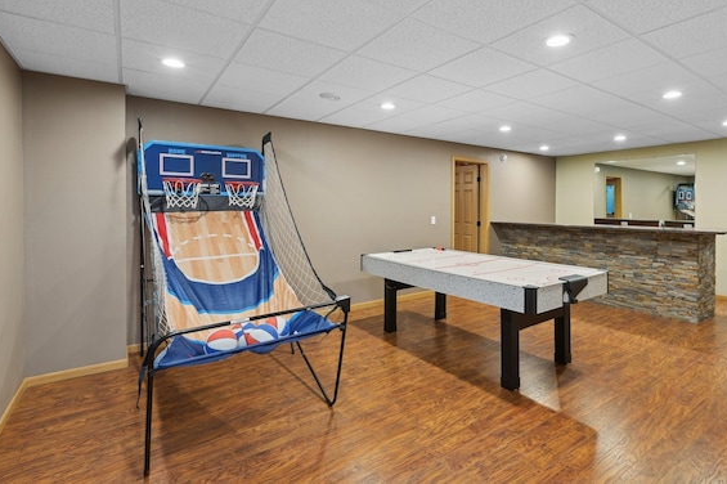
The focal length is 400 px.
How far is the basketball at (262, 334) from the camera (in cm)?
267.2
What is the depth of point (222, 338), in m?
2.578
